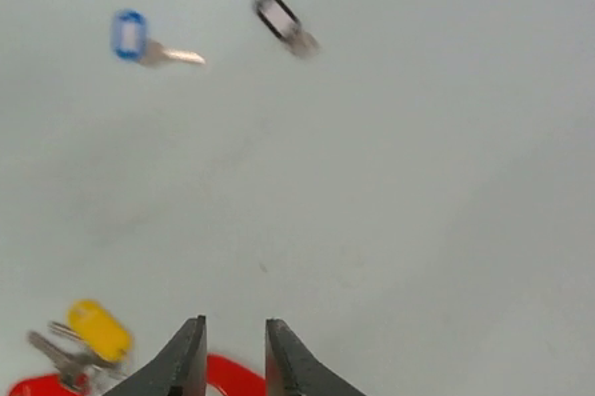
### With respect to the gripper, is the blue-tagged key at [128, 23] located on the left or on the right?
left

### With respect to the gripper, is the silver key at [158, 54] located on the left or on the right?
left

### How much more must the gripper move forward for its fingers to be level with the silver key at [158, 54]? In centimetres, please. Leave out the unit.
31.2

